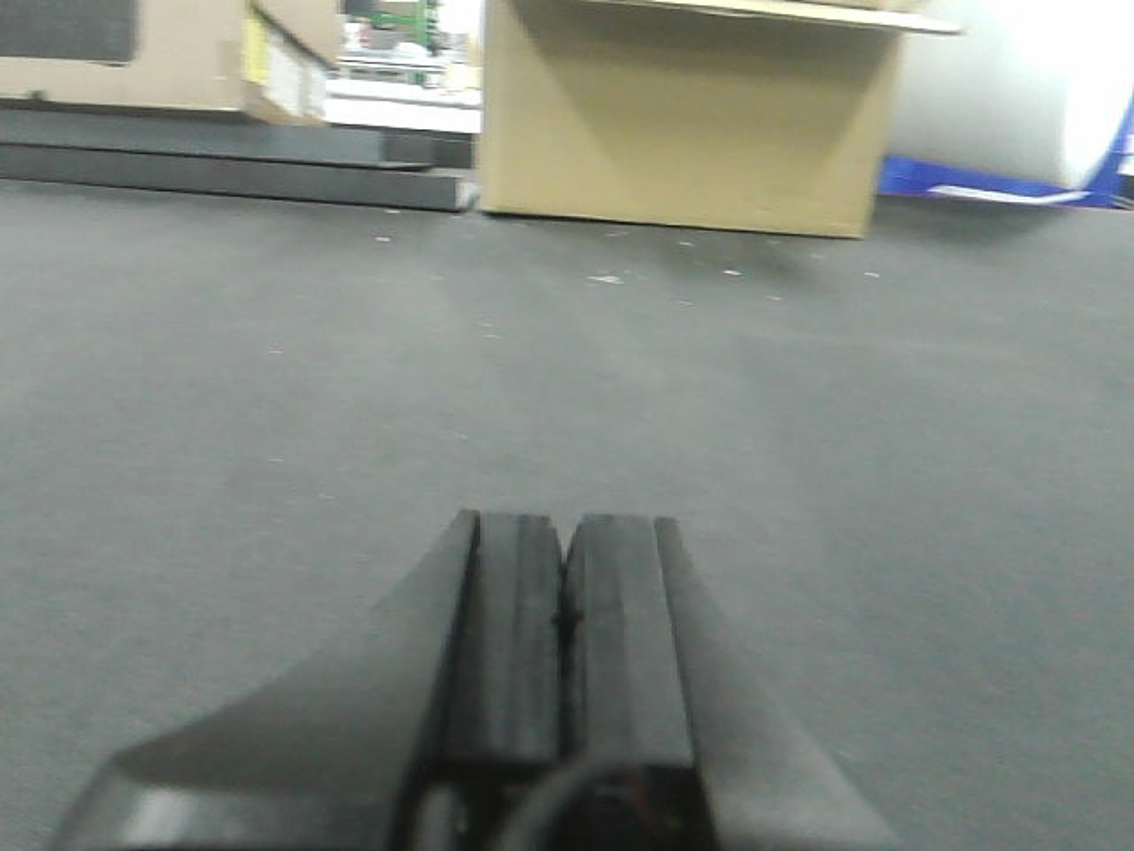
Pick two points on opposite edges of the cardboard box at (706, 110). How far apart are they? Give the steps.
Real size ≈ 44.5 cm
Edges: (484, 96), (887, 123)
Size in pixels = √((887 − 484)² + (123 − 96)²) = 404 px
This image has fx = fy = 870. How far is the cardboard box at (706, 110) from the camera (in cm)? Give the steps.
Distance = focal length × real size ÷ size in pixels = 870 × 44.5 ÷ 404 = 95.8 cm
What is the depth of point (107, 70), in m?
0.89
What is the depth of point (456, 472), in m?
0.43
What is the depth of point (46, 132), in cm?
93.9
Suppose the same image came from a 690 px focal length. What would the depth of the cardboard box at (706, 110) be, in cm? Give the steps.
Distance = focal length × real size ÷ size in pixels = 690 × 44.5 ÷ 404 = 76.0 cm
